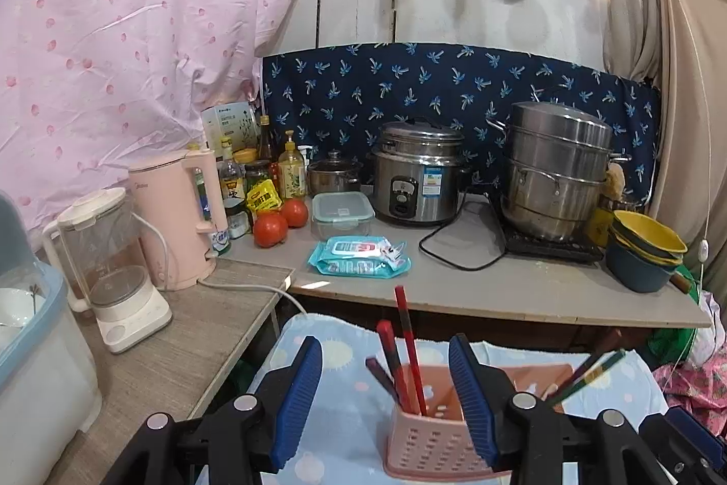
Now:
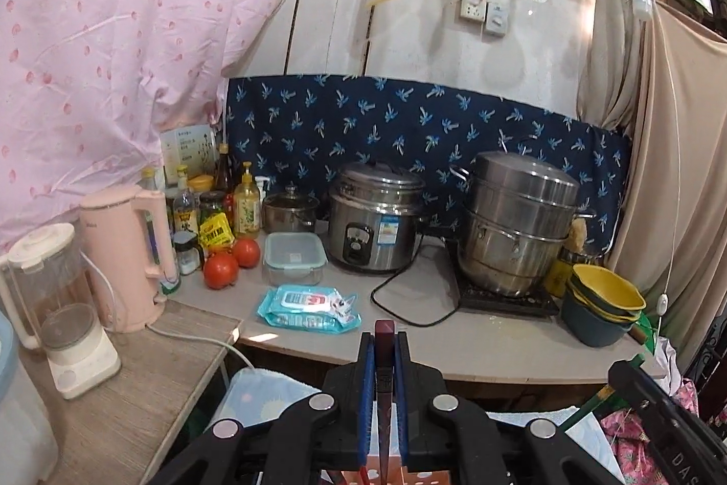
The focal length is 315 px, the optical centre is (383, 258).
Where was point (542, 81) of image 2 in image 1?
[567, 38]
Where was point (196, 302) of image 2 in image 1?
[247, 258]
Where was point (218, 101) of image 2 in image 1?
[254, 79]
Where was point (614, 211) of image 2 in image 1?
[650, 161]
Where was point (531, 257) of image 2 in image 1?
[572, 200]
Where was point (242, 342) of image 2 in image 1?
[294, 291]
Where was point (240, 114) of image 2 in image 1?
[277, 90]
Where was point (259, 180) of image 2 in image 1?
[302, 149]
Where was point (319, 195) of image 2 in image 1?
[362, 158]
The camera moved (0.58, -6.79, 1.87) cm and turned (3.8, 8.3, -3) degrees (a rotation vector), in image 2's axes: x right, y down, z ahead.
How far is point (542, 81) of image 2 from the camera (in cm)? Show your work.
Same point in image 1: (567, 38)
Lens distortion: too large to triangulate
Depth ≈ 91.0 cm
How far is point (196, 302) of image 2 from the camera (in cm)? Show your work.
Same point in image 1: (247, 258)
Lens distortion: too large to triangulate
Depth ≈ 59.2 cm
